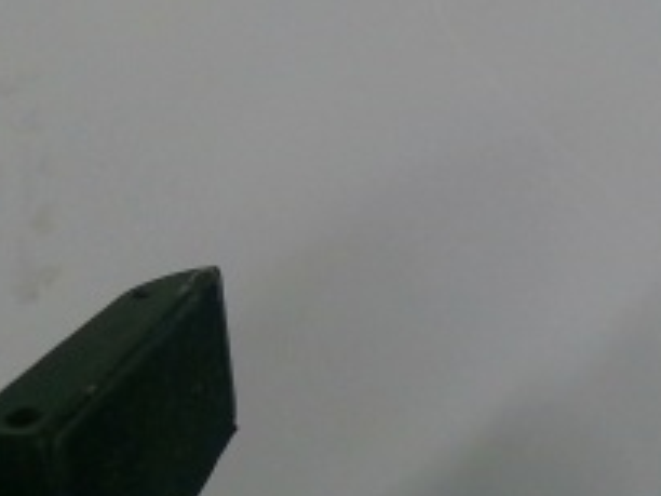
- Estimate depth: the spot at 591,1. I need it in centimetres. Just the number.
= 21.0
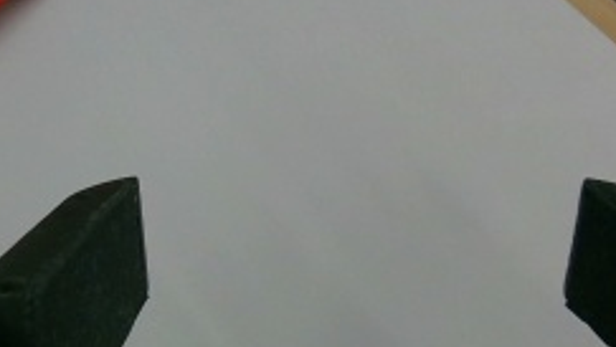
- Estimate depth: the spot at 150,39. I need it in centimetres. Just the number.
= 27.7
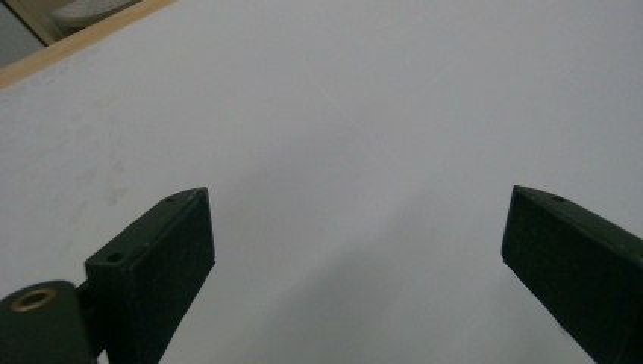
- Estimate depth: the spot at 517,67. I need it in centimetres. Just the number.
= 19.6
